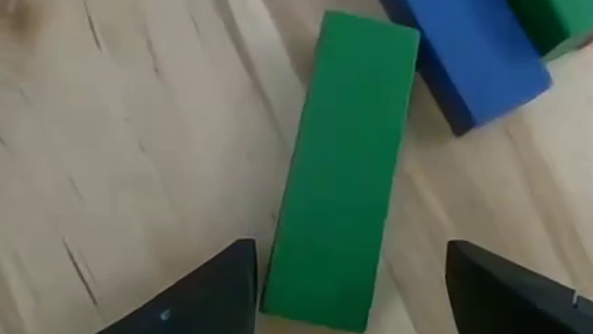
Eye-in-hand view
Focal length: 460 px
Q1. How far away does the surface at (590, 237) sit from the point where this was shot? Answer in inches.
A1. approximately 4.7in

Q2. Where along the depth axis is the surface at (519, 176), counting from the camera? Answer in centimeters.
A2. approximately 12.2cm

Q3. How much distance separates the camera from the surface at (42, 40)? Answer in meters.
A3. approximately 0.126m

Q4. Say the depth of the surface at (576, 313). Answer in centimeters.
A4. approximately 6.7cm

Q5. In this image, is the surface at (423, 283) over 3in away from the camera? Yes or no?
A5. yes

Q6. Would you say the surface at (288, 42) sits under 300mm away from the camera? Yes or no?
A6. yes

